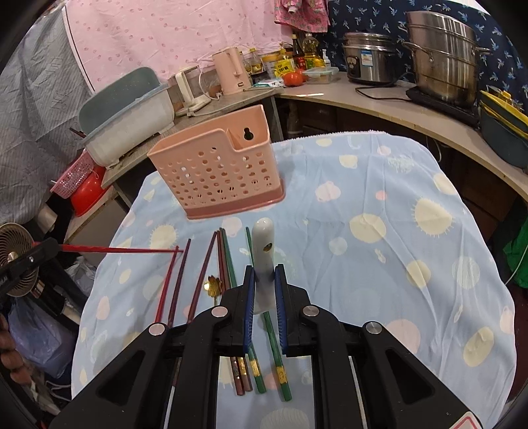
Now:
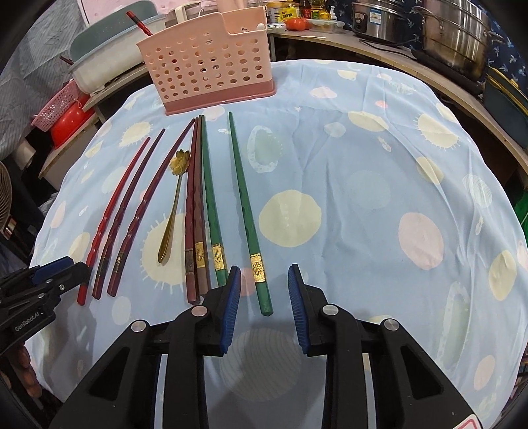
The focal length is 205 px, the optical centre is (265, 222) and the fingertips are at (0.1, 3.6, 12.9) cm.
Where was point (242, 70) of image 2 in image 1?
[252, 182]
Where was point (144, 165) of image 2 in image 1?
[180, 278]
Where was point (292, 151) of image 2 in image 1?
[303, 276]
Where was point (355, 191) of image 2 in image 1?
[352, 308]
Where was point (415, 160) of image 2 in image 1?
[405, 269]
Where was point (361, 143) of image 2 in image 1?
[360, 257]
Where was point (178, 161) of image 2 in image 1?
[212, 288]
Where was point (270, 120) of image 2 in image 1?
[283, 238]
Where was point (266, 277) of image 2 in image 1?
[287, 379]
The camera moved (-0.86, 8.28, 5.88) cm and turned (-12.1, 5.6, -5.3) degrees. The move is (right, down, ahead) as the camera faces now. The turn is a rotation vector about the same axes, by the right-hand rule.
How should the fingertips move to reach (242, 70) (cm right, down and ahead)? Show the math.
Same point in image 1: (252, 182)
Lens distortion: too large to triangulate
Depth ≈ 22.5 cm
Right of the camera ≈ -3.2 cm
Down from the camera ≈ -21.1 cm
From the fingertips = (right, down, depth) - fingertips = (-3.2, -21.1, 22.5) - (0.1, 3.6, 12.9) = (-3.3, -24.7, 9.6) cm
Would closing now pinch that exact spot? no
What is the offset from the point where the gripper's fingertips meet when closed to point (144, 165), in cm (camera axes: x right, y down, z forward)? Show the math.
Same point in image 1: (180, 278)
Lens distortion: too large to triangulate
Depth ≈ 21.1 cm
Right of the camera ≈ -14.7 cm
Down from the camera ≈ -7.0 cm
From the fingertips = (right, down, depth) - fingertips = (-14.7, -7.0, 21.1) - (0.1, 3.6, 12.9) = (-14.8, -10.6, 8.2) cm
Would closing now pinch that exact spot? no
